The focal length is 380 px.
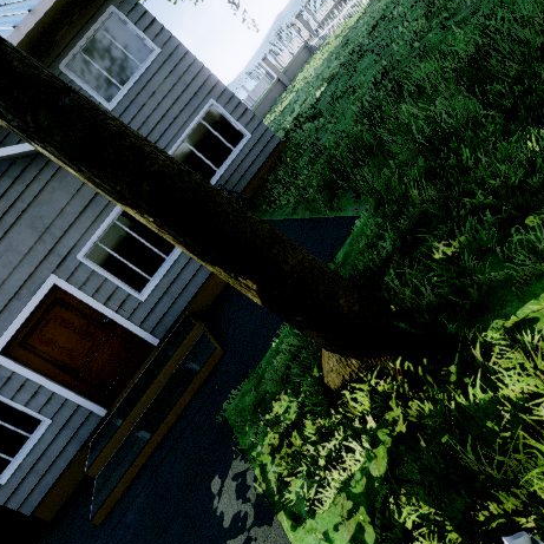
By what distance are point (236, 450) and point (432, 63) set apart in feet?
19.5

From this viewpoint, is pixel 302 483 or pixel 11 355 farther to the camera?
pixel 11 355

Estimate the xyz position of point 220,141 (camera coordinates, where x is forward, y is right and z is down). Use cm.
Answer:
(1026, -141, -356)

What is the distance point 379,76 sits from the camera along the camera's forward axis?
27.0 ft

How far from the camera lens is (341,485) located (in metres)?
2.71

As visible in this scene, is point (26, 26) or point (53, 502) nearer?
point (53, 502)

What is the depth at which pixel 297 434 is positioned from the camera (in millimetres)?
3365

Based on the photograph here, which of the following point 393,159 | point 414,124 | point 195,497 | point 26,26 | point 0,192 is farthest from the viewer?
point 26,26

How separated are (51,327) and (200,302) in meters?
2.66

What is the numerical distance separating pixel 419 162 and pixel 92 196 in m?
5.34

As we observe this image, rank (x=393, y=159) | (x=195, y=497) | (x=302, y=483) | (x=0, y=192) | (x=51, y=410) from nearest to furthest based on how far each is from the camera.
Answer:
1. (x=302, y=483)
2. (x=195, y=497)
3. (x=393, y=159)
4. (x=0, y=192)
5. (x=51, y=410)

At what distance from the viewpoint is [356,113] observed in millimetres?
7822

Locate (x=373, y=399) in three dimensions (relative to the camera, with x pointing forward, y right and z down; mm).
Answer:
(2855, 767, 963)

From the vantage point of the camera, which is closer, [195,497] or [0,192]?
[195,497]

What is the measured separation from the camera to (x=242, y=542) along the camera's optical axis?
307 centimetres

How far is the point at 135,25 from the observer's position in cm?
921

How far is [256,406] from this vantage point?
397 centimetres

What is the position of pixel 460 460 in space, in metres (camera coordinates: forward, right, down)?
(2.06, 1.03, 1.03)

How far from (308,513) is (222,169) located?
8.97 meters

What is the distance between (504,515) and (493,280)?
1.54m

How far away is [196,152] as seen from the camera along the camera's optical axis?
33.0 feet

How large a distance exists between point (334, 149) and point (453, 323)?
5.41 meters

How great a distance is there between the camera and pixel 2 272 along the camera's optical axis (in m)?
6.27
